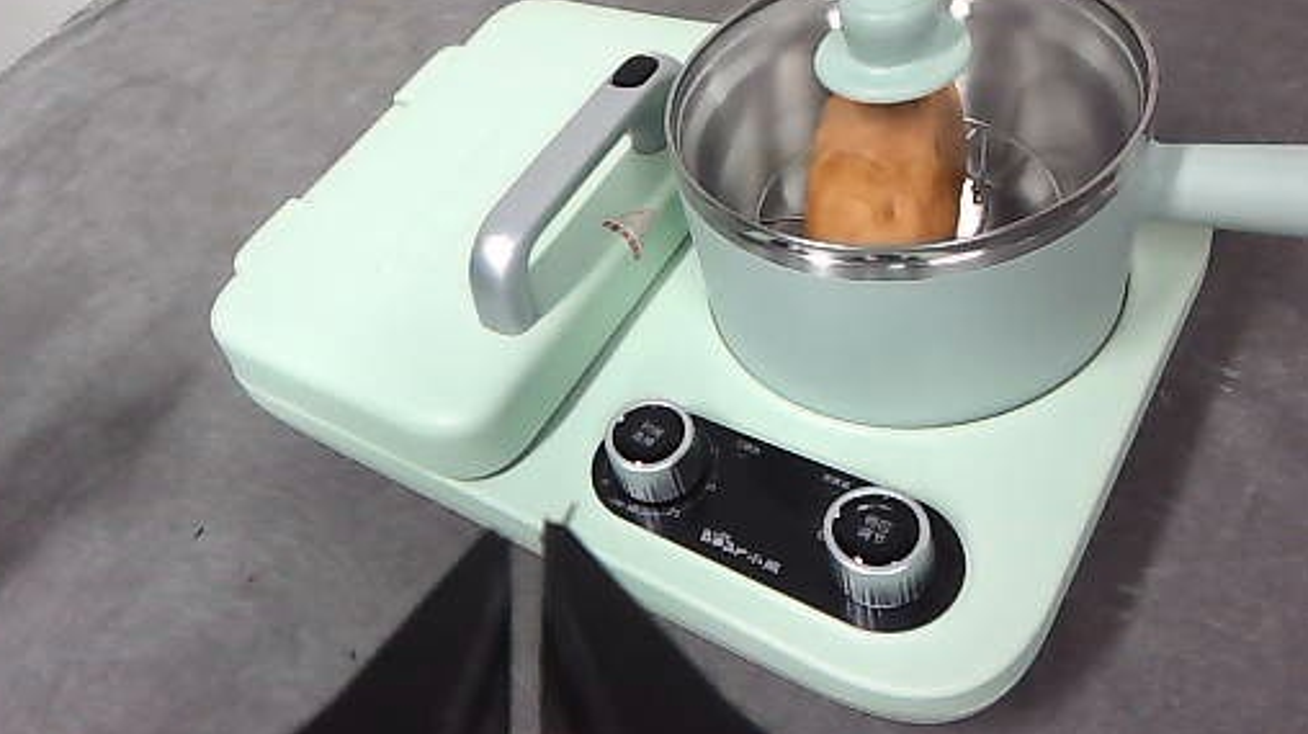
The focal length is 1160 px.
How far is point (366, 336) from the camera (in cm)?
47.3
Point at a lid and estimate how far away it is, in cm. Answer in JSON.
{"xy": [348, 325], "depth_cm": 47.9}
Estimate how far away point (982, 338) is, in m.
0.37
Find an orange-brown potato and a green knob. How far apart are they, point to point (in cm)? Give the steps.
Orange-brown potato: at (887, 166), depth ≈ 38.4 cm
Green knob: at (897, 50), depth ≈ 36.9 cm
Gap across the image ≈ 3.5 cm
Depth gap = 38.4 - 36.9 = 1.5 cm
Distance = √(gap across the image² + depth gap²) = √(3.5² + 1.5²) = 3.8 cm
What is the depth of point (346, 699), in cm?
8.7
